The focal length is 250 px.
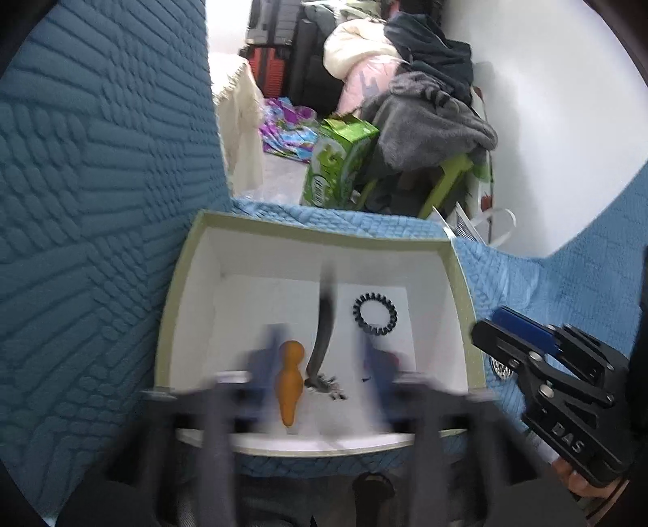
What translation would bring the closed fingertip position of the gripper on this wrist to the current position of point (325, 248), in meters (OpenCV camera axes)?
(0.005, -0.052, 0.095)

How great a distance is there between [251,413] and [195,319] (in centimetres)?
15.7

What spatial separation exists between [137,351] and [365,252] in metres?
0.206

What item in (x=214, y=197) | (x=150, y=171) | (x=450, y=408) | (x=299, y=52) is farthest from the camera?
(x=299, y=52)

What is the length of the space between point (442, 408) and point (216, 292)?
0.822 feet

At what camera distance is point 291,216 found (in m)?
0.347

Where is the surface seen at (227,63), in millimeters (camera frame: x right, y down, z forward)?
(-205, -450, 382)

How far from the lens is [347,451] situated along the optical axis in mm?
122

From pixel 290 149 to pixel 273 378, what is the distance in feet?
3.655

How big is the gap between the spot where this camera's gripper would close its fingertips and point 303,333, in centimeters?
13.8

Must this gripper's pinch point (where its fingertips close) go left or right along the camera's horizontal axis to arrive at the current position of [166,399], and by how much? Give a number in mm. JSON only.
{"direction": "left", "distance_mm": 52}

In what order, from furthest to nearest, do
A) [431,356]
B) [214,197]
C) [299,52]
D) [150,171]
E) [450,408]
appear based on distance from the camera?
[299,52] > [214,197] > [431,356] > [150,171] > [450,408]

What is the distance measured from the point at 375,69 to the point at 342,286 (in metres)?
0.865

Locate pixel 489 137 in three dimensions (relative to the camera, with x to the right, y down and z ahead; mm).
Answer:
(447, -344, 483)

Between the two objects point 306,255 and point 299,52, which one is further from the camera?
point 299,52

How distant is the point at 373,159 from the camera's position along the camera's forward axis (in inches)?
29.37

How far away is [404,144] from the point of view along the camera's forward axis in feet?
1.978

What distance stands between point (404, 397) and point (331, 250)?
169 millimetres

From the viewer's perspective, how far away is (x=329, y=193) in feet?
2.525

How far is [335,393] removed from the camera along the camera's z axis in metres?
0.235

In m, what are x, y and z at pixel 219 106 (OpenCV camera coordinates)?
(-0.162, -0.257, 0.314)

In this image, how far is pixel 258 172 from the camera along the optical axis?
2.356ft

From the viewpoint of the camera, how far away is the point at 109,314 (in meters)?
0.099

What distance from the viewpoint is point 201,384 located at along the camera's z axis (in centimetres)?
19.1

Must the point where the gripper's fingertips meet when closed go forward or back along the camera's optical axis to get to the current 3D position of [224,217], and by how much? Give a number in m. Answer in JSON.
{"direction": "forward", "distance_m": 0.067}

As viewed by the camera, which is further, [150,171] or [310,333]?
[310,333]
